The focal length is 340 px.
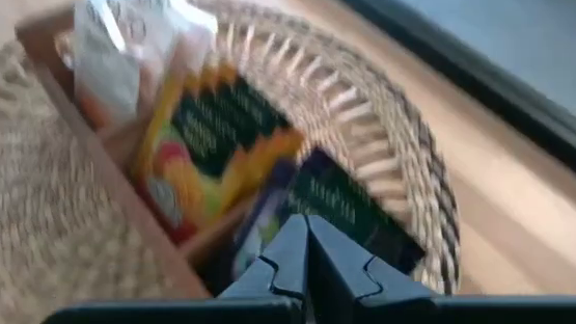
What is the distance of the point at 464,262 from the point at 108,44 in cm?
23.8

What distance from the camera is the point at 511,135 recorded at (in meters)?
0.261

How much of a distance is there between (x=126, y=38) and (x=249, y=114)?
3.20 inches

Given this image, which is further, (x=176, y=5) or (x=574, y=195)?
(x=574, y=195)

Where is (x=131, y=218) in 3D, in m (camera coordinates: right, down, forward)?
(-0.074, 0.027, 0.155)

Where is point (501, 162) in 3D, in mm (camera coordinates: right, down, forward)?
(154, 1, 247)

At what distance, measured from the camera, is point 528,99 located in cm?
26.3

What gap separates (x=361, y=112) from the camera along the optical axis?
0.849 feet

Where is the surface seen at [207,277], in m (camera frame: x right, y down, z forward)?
(-0.038, 0.054, 0.156)

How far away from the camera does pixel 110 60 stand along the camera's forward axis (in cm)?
17.6

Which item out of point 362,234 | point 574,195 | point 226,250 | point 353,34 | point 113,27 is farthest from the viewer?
point 353,34

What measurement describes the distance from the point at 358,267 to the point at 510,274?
184 mm

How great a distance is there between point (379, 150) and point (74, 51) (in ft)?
0.671

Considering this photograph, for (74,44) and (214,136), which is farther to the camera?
(74,44)

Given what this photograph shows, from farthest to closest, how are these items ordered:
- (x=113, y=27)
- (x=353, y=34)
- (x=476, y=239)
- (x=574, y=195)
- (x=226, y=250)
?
(x=353, y=34), (x=574, y=195), (x=476, y=239), (x=113, y=27), (x=226, y=250)

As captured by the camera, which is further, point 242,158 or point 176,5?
point 176,5

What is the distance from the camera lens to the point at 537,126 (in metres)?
0.256

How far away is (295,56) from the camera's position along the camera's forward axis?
28.7 cm

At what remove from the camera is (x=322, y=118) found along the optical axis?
25.3cm

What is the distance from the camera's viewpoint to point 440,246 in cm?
20.3

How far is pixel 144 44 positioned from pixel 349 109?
0.492 feet

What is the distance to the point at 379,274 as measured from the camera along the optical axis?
6.6 cm

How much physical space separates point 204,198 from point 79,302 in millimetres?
91
